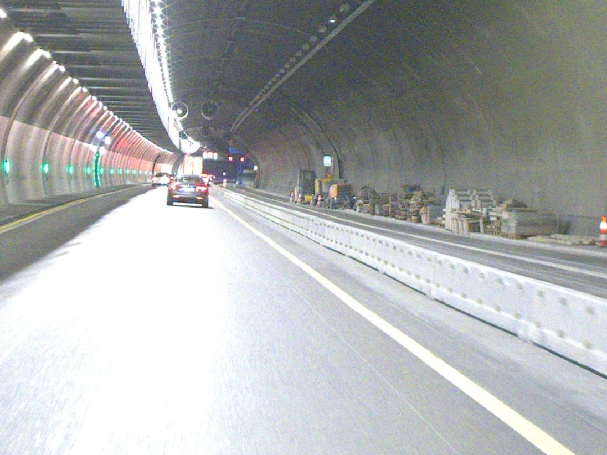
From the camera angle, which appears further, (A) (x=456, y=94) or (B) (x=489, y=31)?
(A) (x=456, y=94)

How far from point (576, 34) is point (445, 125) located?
105 ft

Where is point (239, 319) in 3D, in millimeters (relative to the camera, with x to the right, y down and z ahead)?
(-642, 923, 19122)

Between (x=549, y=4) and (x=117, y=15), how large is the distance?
1071cm

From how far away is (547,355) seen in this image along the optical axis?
1569 centimetres

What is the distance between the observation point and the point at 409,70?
77.1 metres

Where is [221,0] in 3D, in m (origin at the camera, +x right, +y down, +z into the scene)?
(-3.22, -8.87, 74.55)

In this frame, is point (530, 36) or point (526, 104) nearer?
point (530, 36)

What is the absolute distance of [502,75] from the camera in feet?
196

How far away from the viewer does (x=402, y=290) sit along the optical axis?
24113mm

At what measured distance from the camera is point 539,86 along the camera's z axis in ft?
180

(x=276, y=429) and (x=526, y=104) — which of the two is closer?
(x=276, y=429)

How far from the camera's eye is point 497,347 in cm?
1629

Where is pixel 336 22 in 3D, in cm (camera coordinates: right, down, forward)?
(130, -803, 7500)

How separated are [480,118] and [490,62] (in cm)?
881

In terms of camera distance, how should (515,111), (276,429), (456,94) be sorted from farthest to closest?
1. (456,94)
2. (515,111)
3. (276,429)

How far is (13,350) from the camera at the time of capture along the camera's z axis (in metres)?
15.5

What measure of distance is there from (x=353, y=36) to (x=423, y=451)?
69.7 metres

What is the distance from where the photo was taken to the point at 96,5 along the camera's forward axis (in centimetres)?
4462

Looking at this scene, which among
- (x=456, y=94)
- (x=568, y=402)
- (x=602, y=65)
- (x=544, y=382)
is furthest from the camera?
(x=456, y=94)

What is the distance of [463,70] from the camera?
65379mm

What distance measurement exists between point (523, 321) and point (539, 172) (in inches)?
1645

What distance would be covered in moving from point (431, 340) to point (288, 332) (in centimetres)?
148
